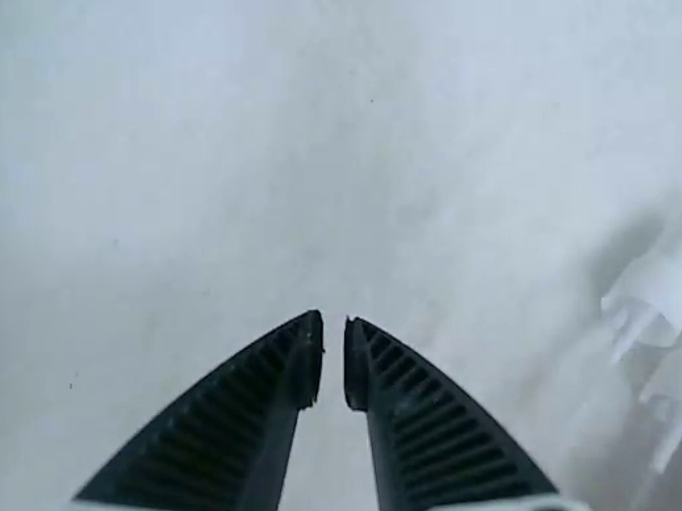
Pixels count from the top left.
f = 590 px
1. Could you figure out which of point (348,457) and point (452,434) is farther away?
point (348,457)
2. what depth is point (627,21) at
9.4 in
3. how far apart point (419,267) and point (59,204)
4.9 in
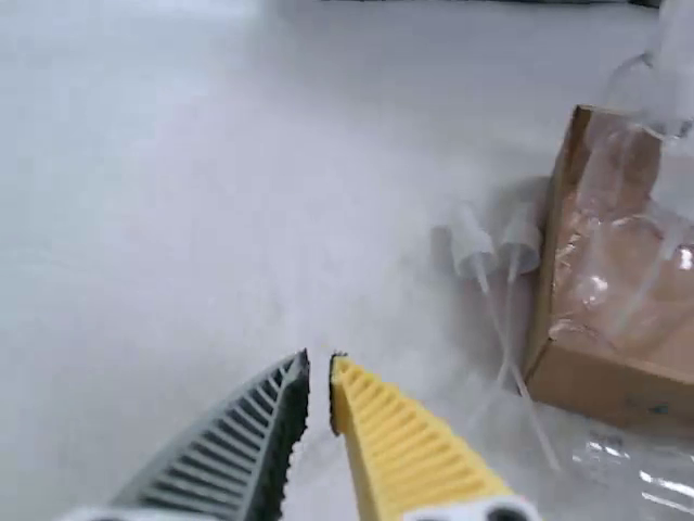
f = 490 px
4. Could you figure out which of point (536,323) and point (315,145) is farther away?
point (315,145)
5. what depth is point (477,101) at
14.1 in
6. how far apart point (536,323) and point (291,217)
6.0 in
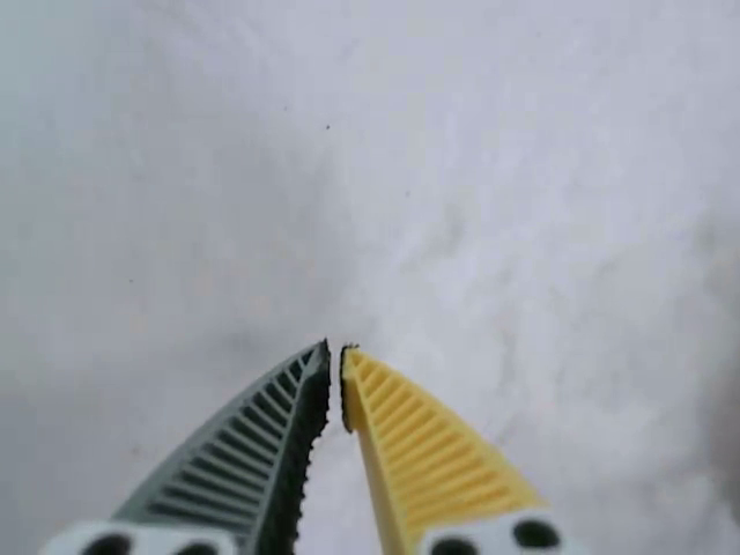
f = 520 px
7. what depth is point (461,245) at
6.0 in
8. how far apart point (313,239) and point (461,83)
2.5 in
